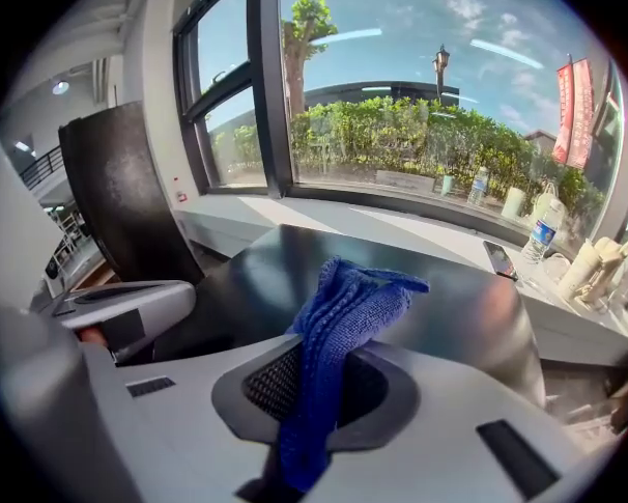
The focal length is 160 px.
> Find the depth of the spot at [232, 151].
About 36.4 in.
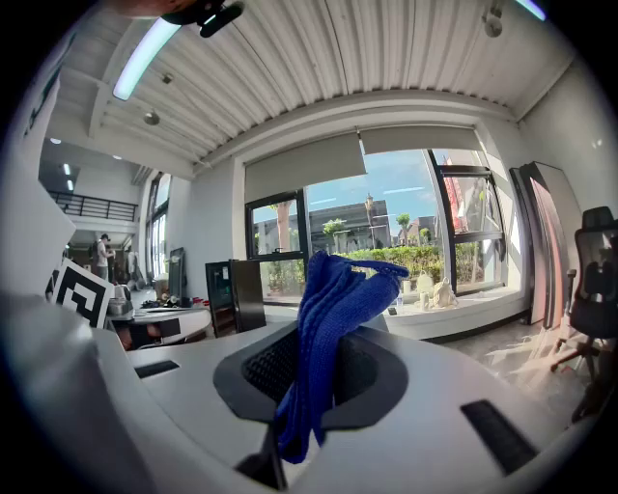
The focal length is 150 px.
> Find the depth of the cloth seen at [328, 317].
About 3.3 in.
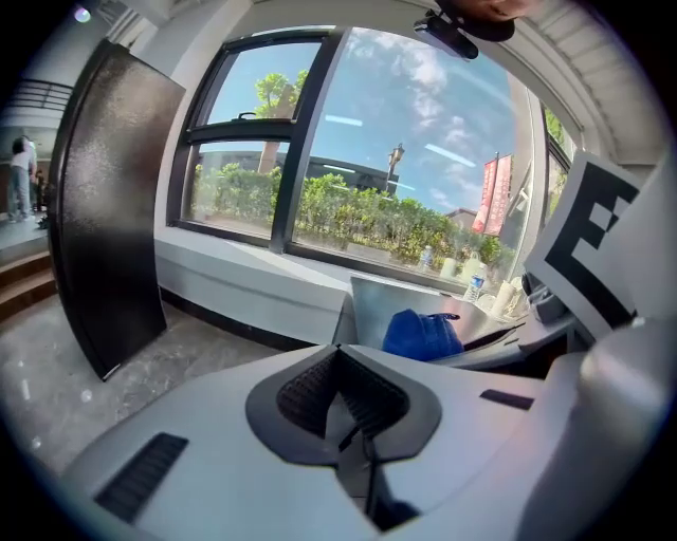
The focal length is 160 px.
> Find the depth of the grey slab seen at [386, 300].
About 13.2 in.
